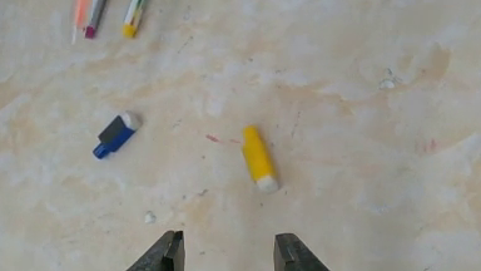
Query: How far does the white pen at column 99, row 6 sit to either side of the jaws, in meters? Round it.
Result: left 0.11
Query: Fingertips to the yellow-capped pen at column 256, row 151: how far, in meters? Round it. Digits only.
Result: 0.14
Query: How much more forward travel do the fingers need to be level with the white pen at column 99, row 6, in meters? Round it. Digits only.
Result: 0.27
